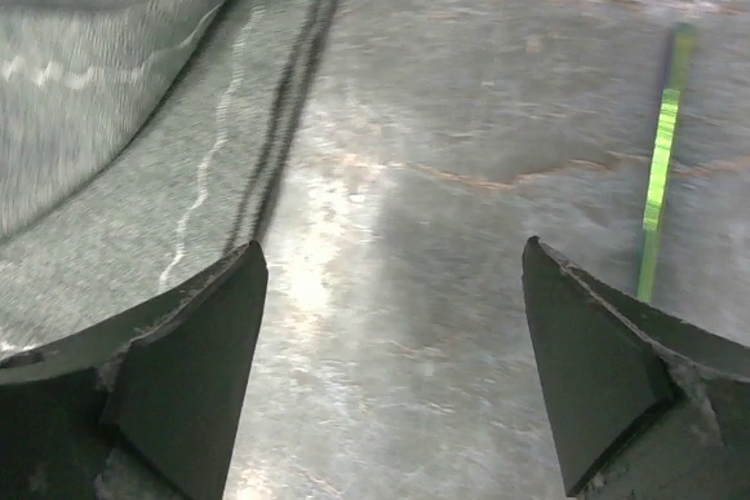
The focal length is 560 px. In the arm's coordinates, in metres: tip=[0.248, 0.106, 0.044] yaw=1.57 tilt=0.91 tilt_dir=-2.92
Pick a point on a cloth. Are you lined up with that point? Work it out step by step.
Cloth: at (114, 5)
Spot straight below the gripper: (424, 241)
Error right in the picture ≈ -0.123 m
Error up in the picture ≈ 0.089 m
Picture right, in the arm's axes = (cos(yaw), sin(yaw)) = (cos(1.57), sin(1.57)) = (0.001, 1.000)
Picture up, in the arm's axes = (-sin(yaw), cos(yaw)) = (-1.000, 0.001)
Move = error right × picture right + error up × picture up = -0.123 × (0.001, 1.000) + 0.089 × (-1.000, 0.001) = (-0.089, -0.123) m
New position = tip + move = (0.248, 0.106) + (-0.089, -0.123) = (0.159, -0.017) m
Distance to move = √((-0.089)² + (-0.123)²) = 0.152 m
Lined up (within 0.02 m)? 0.152 ≥ 0.02, so no
